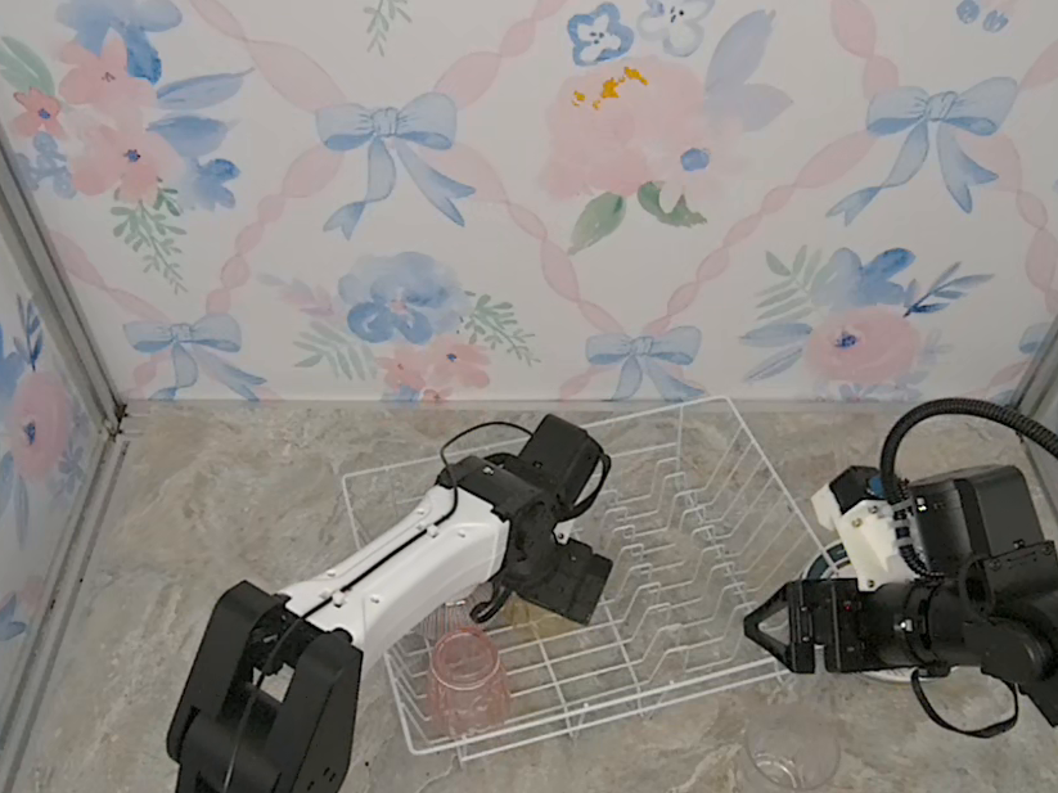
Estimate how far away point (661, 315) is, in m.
1.164
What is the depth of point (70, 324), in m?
1.130
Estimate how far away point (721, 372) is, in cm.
123.3
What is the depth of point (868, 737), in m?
0.950
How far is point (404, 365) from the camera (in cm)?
122.4
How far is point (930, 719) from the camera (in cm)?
65.4
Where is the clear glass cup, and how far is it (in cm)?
(788, 765), 92.5 cm
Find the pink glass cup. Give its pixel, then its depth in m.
(468, 692), 0.871 m
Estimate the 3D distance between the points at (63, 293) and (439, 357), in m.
0.440
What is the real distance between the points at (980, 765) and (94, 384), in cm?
109.4
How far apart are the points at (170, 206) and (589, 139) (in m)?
0.458
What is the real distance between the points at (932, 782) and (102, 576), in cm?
89.0
